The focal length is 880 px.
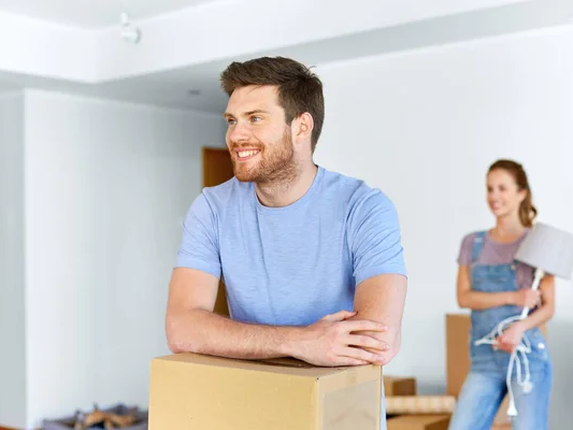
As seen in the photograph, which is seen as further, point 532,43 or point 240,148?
point 532,43

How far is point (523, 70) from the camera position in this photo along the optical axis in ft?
14.7

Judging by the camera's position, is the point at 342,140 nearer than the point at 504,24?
No

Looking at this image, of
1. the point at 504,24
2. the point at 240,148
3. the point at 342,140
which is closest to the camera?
the point at 240,148

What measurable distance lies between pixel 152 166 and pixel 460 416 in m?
3.73

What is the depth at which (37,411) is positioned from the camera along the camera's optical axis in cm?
573

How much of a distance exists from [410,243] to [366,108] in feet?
2.76

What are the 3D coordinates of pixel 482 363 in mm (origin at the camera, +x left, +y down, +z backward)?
(-800, 609, -3582)

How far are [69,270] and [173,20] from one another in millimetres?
1889

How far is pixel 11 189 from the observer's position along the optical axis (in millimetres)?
5836

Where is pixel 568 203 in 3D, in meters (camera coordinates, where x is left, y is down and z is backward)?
(-1.39, -0.06, -4.31)

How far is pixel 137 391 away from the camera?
635 cm

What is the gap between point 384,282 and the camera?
162cm

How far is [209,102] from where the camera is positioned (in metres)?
6.51

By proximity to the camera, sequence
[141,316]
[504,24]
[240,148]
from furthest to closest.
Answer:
[141,316]
[504,24]
[240,148]

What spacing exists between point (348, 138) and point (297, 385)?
3.96 metres

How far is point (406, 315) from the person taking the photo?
16.2ft

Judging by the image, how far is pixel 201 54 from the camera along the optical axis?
503cm

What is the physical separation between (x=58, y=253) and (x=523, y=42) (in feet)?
10.8

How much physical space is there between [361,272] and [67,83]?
4.32 meters

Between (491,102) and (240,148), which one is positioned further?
(491,102)

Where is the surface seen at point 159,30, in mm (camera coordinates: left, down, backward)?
(762, -1108, -5255)

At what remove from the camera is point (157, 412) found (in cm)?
145
